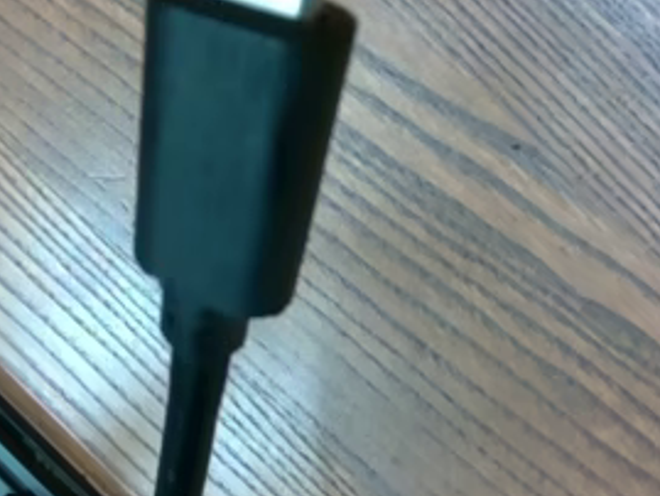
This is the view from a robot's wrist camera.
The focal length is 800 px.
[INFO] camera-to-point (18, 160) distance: 0.274 metres.
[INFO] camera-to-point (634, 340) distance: 0.253 metres.
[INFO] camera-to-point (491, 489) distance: 0.274 metres.
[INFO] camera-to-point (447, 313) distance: 0.261 metres.
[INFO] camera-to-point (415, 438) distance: 0.274 metres.
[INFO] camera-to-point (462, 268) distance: 0.257 metres.
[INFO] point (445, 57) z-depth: 0.242 metres.
